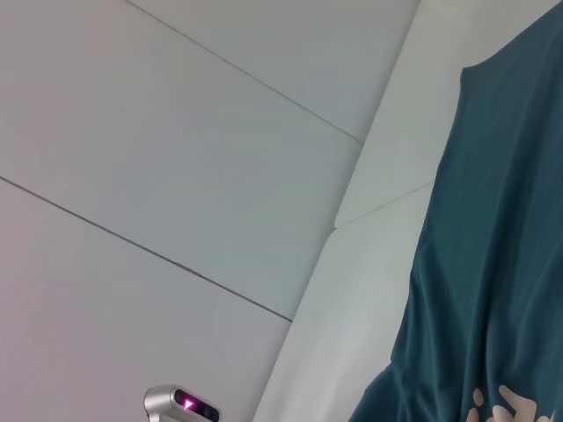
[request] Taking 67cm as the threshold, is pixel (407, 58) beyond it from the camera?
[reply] yes
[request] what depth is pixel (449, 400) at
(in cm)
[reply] The camera is 43.3cm from pixel (449, 400).
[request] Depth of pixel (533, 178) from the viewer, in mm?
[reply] 488mm, roughly.
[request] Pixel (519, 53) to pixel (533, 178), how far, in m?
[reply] The distance is about 0.218m.
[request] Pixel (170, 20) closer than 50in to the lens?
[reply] yes
